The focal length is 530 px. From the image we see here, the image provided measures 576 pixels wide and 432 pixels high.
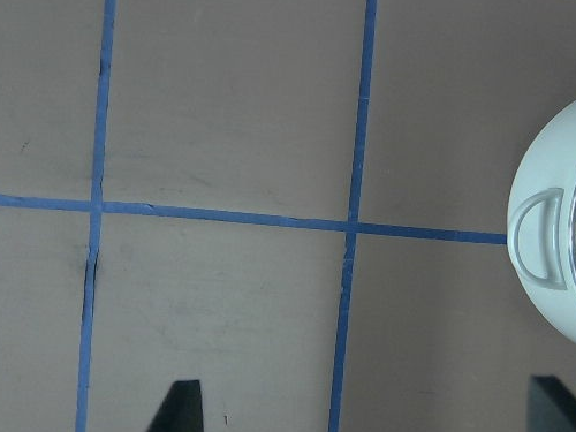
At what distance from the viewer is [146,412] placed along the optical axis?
0.524 metres

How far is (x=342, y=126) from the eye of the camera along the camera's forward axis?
492 millimetres

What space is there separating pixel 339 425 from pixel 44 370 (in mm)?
285

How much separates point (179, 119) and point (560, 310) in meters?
0.366

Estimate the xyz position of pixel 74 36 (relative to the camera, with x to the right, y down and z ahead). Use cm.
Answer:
(-19.7, -16.6, 49.8)

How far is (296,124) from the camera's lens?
49.5 cm

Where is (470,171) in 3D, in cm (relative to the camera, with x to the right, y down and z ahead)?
(17.1, -4.2, 48.9)

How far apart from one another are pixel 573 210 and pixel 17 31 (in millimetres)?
498

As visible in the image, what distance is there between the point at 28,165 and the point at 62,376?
202 mm

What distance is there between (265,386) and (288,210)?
0.557ft

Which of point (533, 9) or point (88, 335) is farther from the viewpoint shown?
point (88, 335)

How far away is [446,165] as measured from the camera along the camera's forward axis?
0.490 m

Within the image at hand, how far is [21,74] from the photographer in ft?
1.653

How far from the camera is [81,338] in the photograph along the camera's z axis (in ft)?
1.710

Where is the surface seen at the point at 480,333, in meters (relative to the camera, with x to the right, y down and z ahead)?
(0.183, 0.112, 0.501)

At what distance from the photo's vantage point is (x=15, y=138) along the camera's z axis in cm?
50.9

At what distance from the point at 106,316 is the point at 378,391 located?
0.877 feet

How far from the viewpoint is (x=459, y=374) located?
505mm

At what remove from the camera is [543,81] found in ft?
1.571
